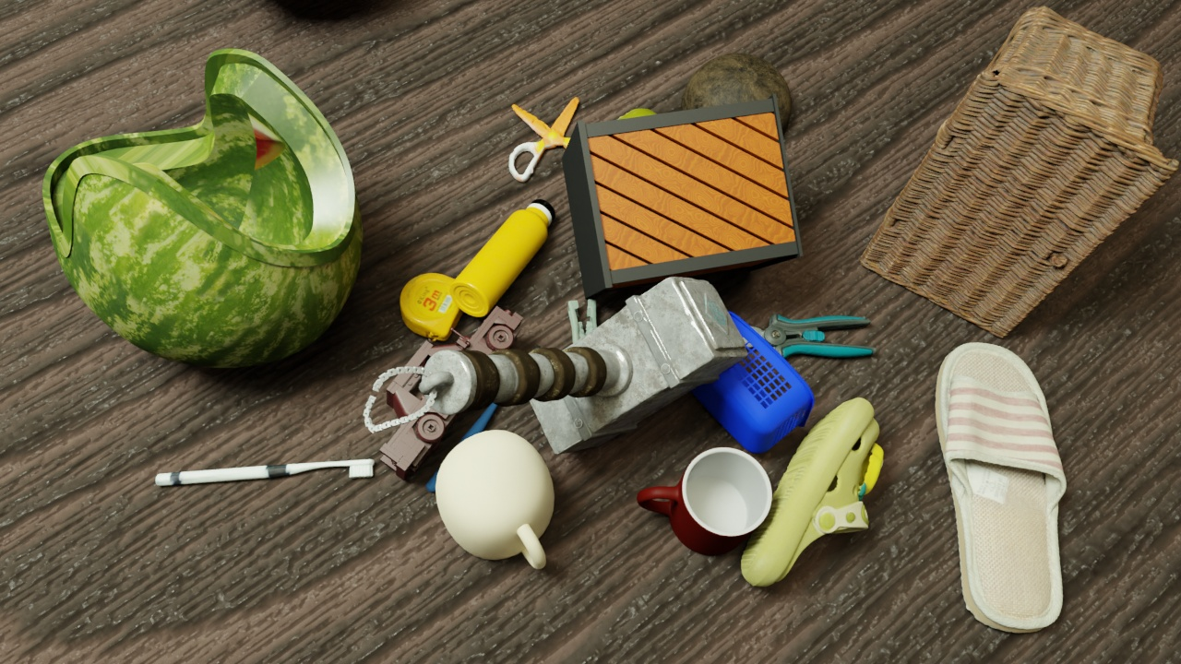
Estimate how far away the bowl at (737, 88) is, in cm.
91.6
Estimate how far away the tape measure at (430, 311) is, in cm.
80.7
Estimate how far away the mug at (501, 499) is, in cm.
69.6
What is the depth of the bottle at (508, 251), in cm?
81.7
